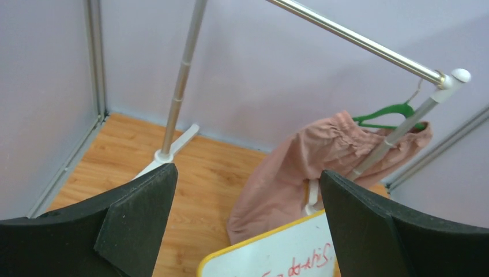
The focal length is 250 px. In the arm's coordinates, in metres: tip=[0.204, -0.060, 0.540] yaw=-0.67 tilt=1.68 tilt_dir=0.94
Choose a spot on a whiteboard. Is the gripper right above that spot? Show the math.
Whiteboard: at (289, 252)
Going straight down, the gripper lands: below the picture
Gap right in the picture ≈ 0.195 m
Gap up in the picture ≈ 0.110 m
Picture right, in the arm's axes = (cos(yaw), sin(yaw)) = (cos(-0.67), sin(-0.67)) = (0.784, -0.621)
Picture up, in the arm's axes = (-sin(yaw), cos(yaw)) = (0.621, 0.784)
Move = gap right * picture right + gap up * picture up = 0.195 * (0.784, -0.621) + 0.110 * (0.621, 0.784) = (0.221, -0.035) m
Goal = tip + move = (0.204, -0.060) + (0.221, -0.035) = (0.425, -0.095) m
Length of the move = sqrt(0.221^2 + (-0.035)^2) = 0.224 m
Lined up (within 0.02 m)? 0.224 >= 0.02, so no
